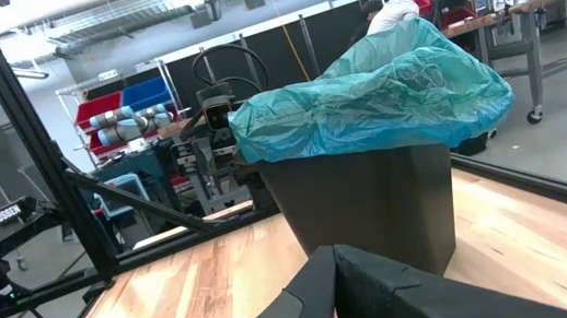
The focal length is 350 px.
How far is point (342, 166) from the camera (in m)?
0.32
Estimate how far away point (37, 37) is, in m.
4.44
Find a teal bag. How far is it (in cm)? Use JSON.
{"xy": [407, 93], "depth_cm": 27.1}
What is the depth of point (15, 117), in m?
0.64
